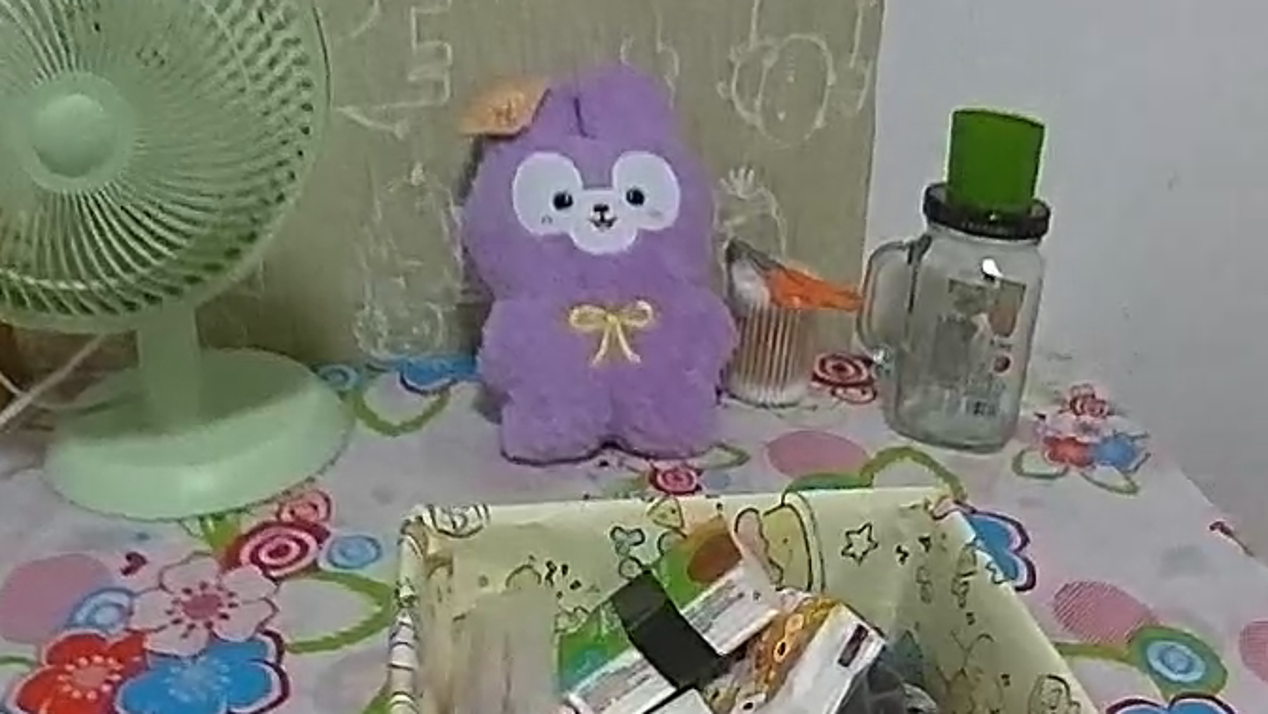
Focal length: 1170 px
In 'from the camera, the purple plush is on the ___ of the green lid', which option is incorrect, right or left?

right

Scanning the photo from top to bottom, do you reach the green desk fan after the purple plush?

no

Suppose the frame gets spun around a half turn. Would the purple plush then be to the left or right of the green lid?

right

